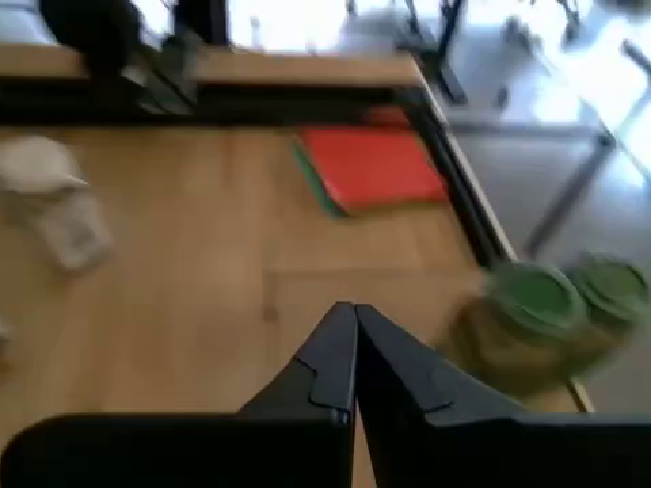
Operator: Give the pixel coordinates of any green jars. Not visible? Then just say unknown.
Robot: (556, 319)
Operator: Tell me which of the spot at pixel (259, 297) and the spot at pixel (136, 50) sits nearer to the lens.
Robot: the spot at pixel (259, 297)
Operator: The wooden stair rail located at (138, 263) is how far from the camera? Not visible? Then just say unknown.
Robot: unknown
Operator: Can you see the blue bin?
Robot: no
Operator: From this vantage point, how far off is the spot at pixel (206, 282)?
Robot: 0.37 m
